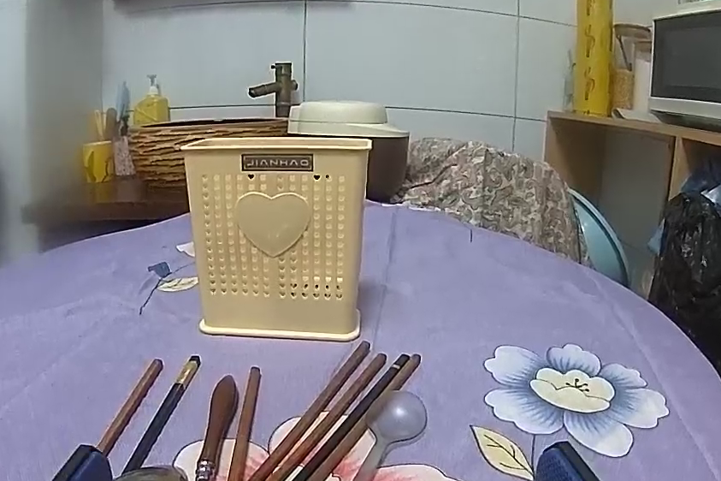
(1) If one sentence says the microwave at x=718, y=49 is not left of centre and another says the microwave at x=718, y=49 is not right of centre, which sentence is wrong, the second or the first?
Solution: the second
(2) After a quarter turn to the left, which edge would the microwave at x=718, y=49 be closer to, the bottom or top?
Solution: top
